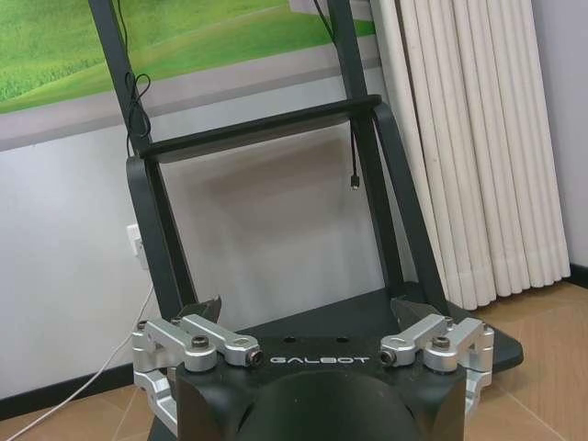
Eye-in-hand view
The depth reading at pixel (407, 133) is 0.882 meters.
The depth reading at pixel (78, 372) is 0.992 meters.
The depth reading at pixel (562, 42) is 0.847 meters.
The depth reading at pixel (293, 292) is 1.040 meters.
